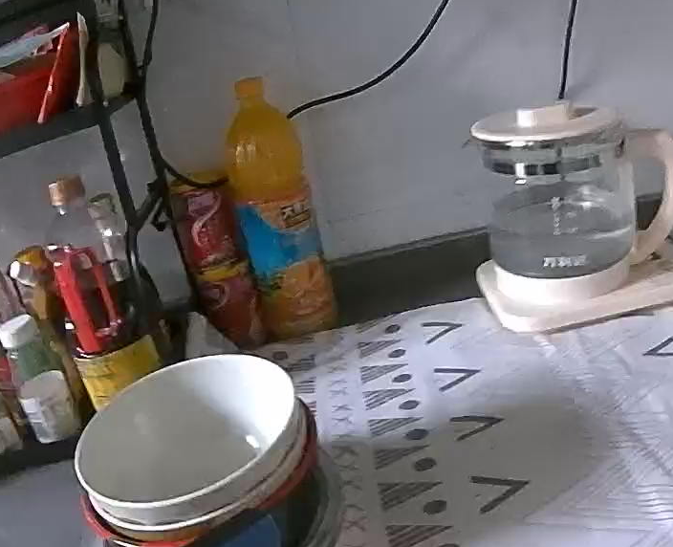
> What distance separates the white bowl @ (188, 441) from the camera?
Maybe 0.500 metres.
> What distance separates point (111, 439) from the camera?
Maybe 0.465 metres.
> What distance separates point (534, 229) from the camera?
Maybe 0.663 metres.
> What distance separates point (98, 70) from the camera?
Maybe 0.593 metres.
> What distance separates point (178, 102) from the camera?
Maybe 0.778 metres.
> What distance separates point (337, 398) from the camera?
Maybe 0.669 metres.
